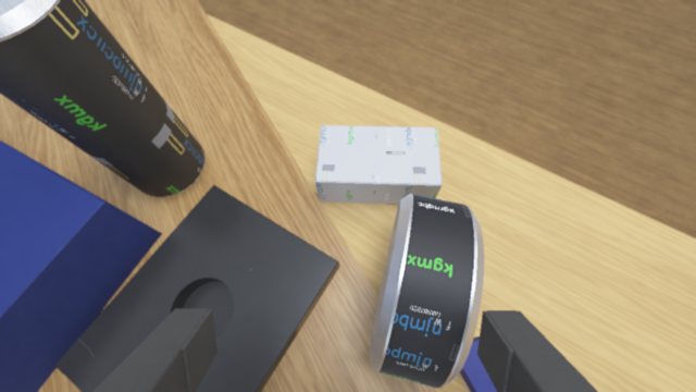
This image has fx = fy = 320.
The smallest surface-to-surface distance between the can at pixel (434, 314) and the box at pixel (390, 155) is 1.7 cm.
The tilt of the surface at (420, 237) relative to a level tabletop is 11°.
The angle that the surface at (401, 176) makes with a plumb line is 89°.
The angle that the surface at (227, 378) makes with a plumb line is 90°.
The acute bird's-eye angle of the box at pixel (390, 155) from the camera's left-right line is 3°.
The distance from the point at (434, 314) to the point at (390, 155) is 11.0 cm.
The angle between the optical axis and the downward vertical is 25°.
